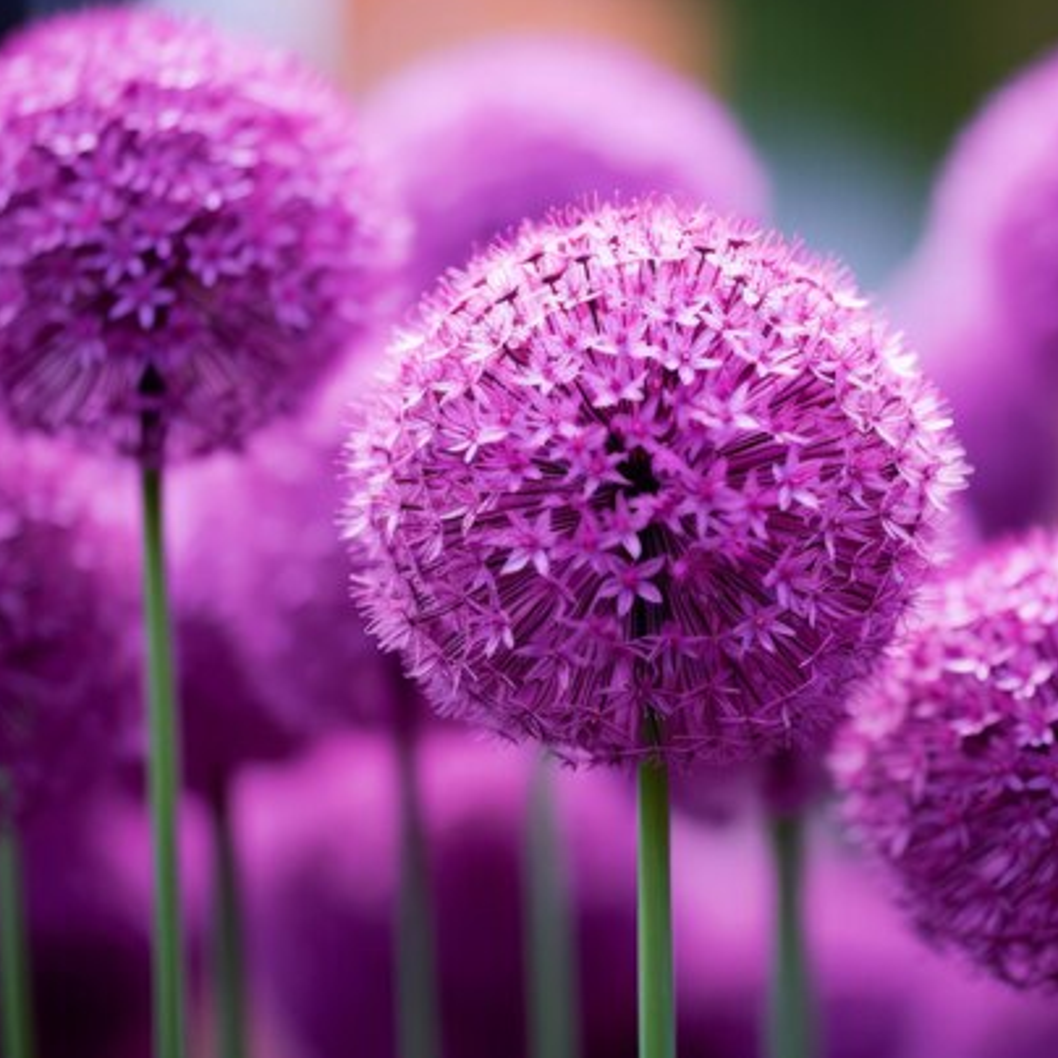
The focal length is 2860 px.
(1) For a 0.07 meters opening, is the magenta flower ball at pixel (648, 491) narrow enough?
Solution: Nope
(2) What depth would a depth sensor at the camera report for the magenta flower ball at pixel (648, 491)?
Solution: 0.511 meters, roughly.
